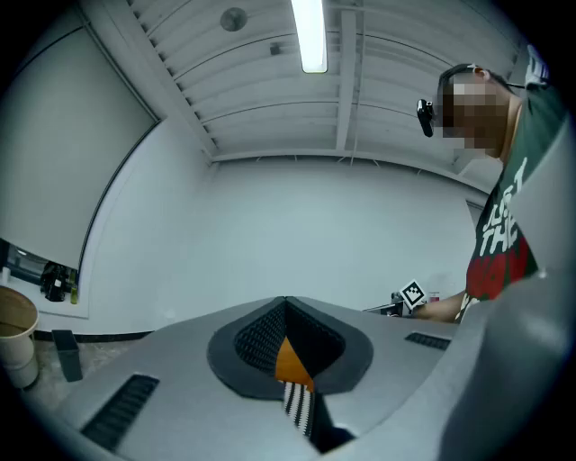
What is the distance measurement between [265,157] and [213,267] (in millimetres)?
1580

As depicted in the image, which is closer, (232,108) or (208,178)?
(232,108)

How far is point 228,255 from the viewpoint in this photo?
1.362 m

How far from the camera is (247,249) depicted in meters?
1.354

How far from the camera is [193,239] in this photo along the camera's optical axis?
4.883 feet

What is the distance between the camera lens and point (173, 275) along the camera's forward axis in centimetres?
135.0

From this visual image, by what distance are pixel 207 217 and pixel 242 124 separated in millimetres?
1246

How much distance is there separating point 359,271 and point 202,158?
7.939 ft

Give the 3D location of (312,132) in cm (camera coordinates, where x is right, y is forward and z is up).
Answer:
(30.9, 138.2, 113.2)

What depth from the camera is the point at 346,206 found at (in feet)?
4.427

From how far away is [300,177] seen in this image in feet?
5.115

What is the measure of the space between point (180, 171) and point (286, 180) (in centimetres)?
134.5

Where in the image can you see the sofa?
[290, 361]

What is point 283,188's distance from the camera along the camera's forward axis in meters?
1.541

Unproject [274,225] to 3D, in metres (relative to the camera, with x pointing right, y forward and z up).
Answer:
(-0.129, 1.402, 0.038)

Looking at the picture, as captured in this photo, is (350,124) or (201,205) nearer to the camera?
(350,124)

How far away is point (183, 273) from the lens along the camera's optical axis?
1.351 m

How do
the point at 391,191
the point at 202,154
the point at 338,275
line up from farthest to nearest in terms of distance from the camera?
the point at 202,154, the point at 391,191, the point at 338,275
